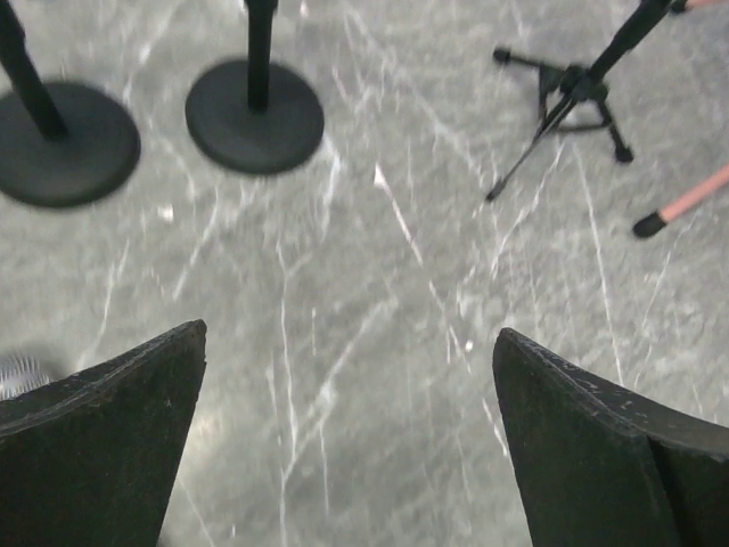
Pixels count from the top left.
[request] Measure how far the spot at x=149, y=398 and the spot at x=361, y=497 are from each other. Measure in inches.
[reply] approx 10.6in
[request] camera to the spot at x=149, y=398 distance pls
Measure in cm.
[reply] About 11.0cm from the camera.
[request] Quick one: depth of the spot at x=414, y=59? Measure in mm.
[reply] Depth: 492mm.
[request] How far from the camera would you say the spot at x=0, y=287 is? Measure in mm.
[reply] 335mm or so.
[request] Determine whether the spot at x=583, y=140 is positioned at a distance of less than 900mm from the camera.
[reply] Yep
